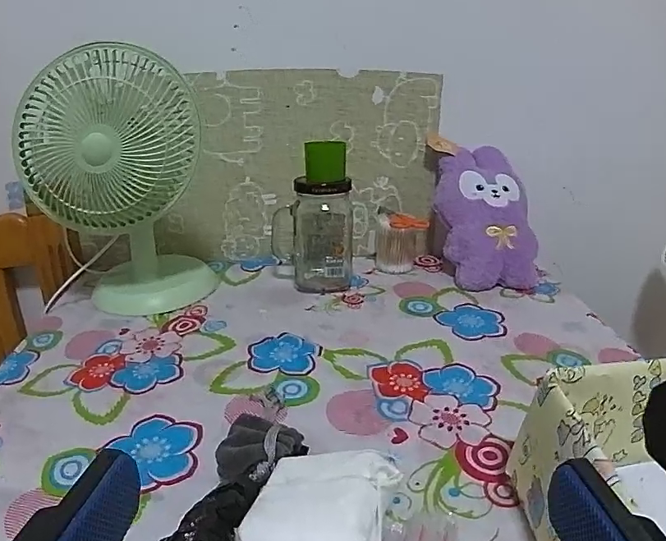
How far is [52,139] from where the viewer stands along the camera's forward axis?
0.465 meters

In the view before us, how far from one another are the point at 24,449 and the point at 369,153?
0.593m

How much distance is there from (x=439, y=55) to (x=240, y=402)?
0.563 meters

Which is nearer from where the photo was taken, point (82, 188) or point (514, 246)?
point (82, 188)

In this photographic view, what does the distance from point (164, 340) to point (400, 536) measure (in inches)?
14.19

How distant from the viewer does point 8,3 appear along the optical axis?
58.8 centimetres

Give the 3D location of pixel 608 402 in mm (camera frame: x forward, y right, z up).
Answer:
(287, 180, -83)

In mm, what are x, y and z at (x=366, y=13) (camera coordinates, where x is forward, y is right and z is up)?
(664, 47, 372)

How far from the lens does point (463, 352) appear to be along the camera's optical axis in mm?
501

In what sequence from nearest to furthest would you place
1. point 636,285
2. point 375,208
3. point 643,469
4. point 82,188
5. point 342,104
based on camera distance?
point 643,469 < point 82,188 < point 342,104 < point 375,208 < point 636,285

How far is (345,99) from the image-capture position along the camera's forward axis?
0.707 m

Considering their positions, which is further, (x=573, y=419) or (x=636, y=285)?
(x=636, y=285)

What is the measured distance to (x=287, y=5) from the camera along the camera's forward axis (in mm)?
650

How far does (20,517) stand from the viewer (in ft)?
0.902

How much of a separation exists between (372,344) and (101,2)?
617 mm

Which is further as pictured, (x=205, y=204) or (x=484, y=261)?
(x=205, y=204)

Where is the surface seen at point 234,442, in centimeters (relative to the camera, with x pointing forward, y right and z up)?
(32.6, -6.8, -11.6)

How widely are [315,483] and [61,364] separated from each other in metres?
0.350

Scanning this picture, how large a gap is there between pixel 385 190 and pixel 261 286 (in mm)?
243

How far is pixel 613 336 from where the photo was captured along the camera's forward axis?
531 millimetres

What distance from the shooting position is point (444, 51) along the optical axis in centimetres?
69.0

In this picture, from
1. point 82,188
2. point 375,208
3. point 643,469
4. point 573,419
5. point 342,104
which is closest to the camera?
point 573,419

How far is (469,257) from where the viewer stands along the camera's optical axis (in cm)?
65.1
